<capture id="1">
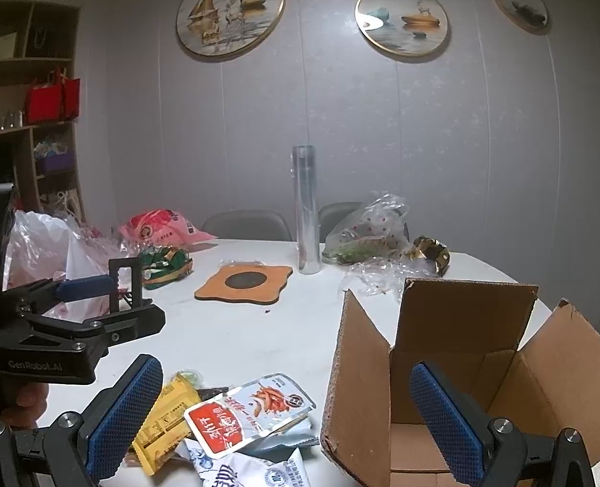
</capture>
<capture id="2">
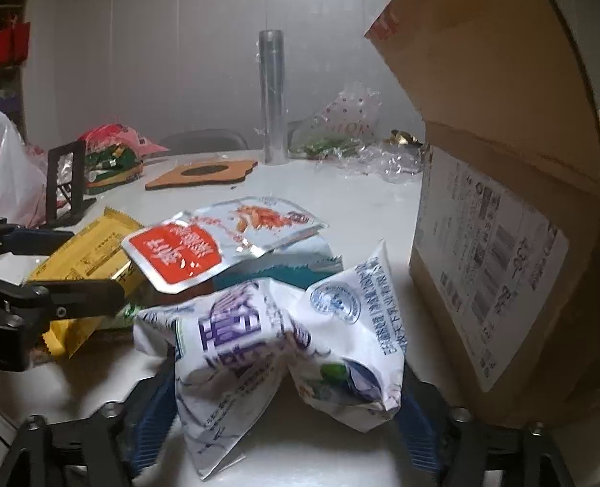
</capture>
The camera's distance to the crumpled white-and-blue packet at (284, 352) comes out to 9.3 centimeters.
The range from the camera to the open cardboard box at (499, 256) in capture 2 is 9.9 centimeters.
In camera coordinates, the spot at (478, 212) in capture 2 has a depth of 11.7 centimeters.
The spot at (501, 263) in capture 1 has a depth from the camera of 115.4 centimeters.
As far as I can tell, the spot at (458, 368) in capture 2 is 13.0 centimeters from the camera.
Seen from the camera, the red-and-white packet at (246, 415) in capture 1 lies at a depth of 24.5 centimeters.
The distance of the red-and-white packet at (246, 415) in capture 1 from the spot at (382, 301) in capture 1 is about 38.3 centimeters.
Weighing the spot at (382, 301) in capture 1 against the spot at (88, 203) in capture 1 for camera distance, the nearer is the spot at (382, 301) in capture 1.
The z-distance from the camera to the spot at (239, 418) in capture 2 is 9.2 centimeters.
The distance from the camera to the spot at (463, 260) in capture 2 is 13.5 centimeters.
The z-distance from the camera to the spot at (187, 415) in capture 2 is 8.4 centimeters.
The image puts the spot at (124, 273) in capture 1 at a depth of 51.9 centimeters.
